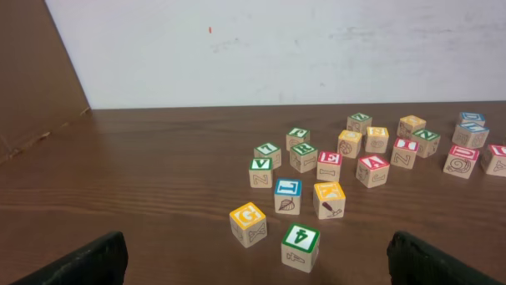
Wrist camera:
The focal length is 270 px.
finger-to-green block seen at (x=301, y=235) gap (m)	0.181
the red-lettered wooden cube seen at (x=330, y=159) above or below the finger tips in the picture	above
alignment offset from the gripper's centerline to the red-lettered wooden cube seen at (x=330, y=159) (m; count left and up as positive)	-0.102, -0.100
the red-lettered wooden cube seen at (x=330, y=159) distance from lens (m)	0.367
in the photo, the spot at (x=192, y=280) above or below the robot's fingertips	below
